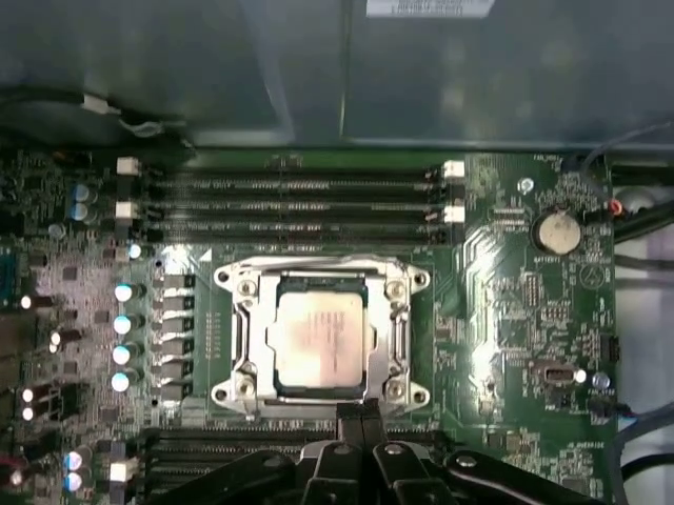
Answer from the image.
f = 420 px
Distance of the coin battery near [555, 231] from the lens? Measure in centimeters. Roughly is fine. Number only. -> 20
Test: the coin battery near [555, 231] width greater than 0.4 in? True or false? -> True
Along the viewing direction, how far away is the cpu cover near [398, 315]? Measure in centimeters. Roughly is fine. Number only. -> 19
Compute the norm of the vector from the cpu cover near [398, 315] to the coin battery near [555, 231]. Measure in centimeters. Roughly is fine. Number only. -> 8
